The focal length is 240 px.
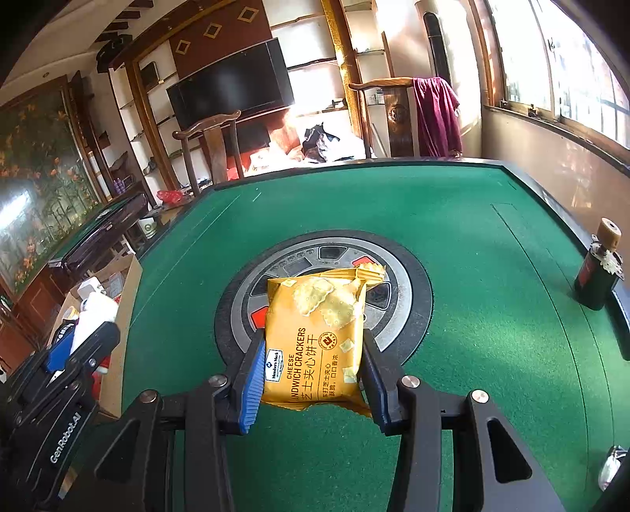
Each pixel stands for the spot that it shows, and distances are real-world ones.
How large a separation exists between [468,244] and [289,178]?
0.445m

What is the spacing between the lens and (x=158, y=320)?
271 millimetres

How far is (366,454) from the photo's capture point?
12.4cm

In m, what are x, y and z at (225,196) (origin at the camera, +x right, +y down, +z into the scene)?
(-0.225, -0.199, 0.588)

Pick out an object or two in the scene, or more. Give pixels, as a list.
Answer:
- small dark bottle [597, 272]

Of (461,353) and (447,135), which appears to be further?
(447,135)

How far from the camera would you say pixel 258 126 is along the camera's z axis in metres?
1.936

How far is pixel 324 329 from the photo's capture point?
0.104m

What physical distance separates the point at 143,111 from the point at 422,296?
10.333ft

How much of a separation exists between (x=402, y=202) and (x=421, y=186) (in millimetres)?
80

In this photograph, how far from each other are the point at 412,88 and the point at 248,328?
1219mm

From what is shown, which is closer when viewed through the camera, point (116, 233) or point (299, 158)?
point (116, 233)

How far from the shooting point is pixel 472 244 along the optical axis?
252 millimetres

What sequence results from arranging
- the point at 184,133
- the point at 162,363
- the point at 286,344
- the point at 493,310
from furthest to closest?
the point at 184,133 > the point at 162,363 > the point at 493,310 > the point at 286,344

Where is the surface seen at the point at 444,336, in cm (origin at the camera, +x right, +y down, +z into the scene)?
(11.3, 5.5, 17.7)

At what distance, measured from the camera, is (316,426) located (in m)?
0.148

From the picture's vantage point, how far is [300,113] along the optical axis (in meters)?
1.821

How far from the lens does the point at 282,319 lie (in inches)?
4.33
